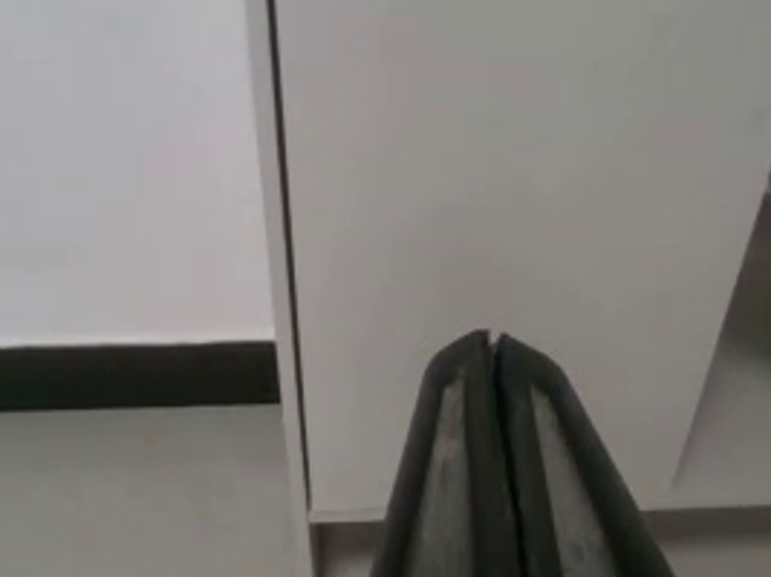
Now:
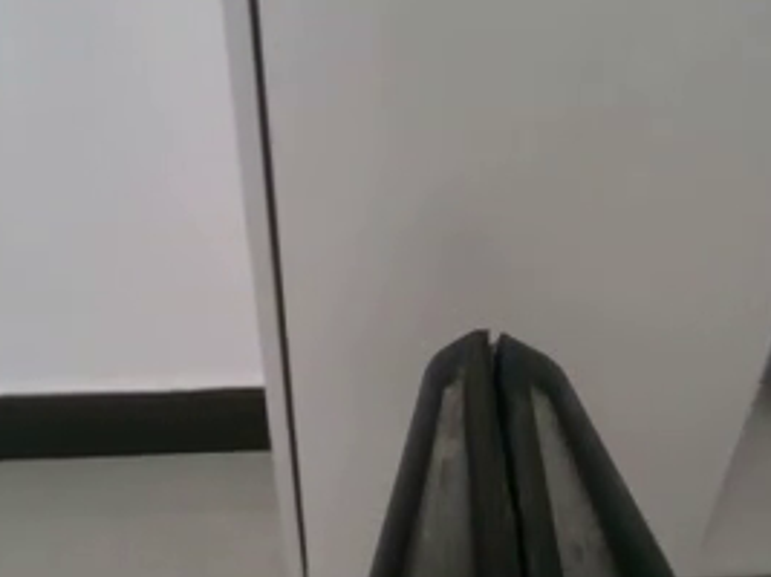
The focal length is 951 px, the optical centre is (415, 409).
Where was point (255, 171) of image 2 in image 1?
[264, 97]
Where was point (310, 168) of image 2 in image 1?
[313, 96]
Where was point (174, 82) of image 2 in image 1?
[185, 43]
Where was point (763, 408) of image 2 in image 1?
[738, 356]
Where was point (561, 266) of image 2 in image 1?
[540, 193]
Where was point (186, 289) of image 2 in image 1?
[194, 244]
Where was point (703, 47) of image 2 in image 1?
out of view
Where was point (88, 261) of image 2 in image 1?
[101, 216]
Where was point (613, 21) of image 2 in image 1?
out of view
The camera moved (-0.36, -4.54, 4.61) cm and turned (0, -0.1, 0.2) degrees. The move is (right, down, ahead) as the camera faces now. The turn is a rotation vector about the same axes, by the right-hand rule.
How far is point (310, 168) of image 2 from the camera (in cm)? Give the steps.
Same point in image 1: (313, 96)
Lens distortion: small
Corrected for the turn = (313, 96) rotated by (0, 0.1, -0.2) degrees = (314, 96)
Shift in y = 96 - 168 = -72 px
Pixels from centre = 96 - 409 = -313 px
Depth = (focal length · move down - pixels from centre · move ahead) / shift = (951 · (-4.54) - (-313) · 4.61) / (-72) = (-4317.54 - (-1442.93)) / (-72) = -2874.61 / (-72) = 39.9 cm
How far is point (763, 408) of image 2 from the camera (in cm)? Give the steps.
Same point in image 1: (738, 356)
Lens distortion: small
Corrected for the turn = (738, 356) rotated by (0, 0.1, -0.2) degrees = (740, 355)
Shift in y = 355 - 408 = -53 px
Pixels from centre = 355 - 409 = -54 px
Depth = (focal length · move down - pixels from centre · move ahead) / shift = (951 · (-4.54) - (-54) · 4.61) / (-53) = (-4317.54 - (-248.94)) / (-53) = -4068.6 / (-53) = 76.8 cm
